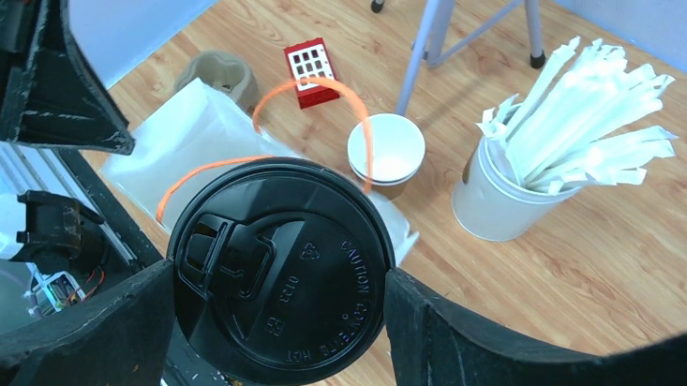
To pick up the black cup lid near <281, 253>, how wide is it across?
A. 0.147 metres
B. 0.041 metres
C. 0.078 metres
Answer:
C
How far from the camera would you say the black cup lid near <281, 253> is?
A. 0.616 metres
B. 0.296 metres
C. 0.142 metres
D. 0.069 metres
Answer:
C
